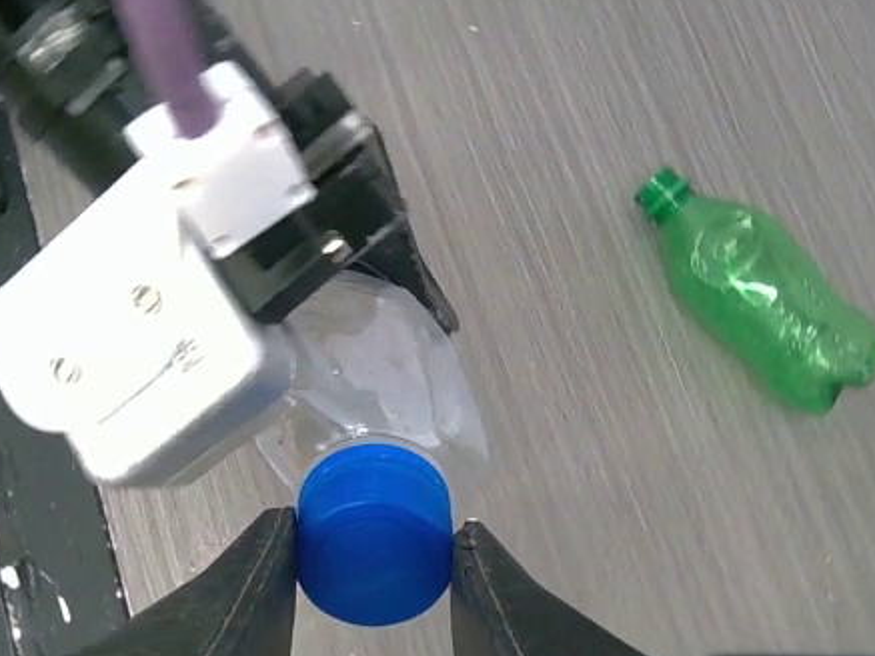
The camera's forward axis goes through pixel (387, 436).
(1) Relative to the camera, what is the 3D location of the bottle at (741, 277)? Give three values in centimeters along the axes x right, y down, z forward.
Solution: (18.6, -8.4, 41.0)
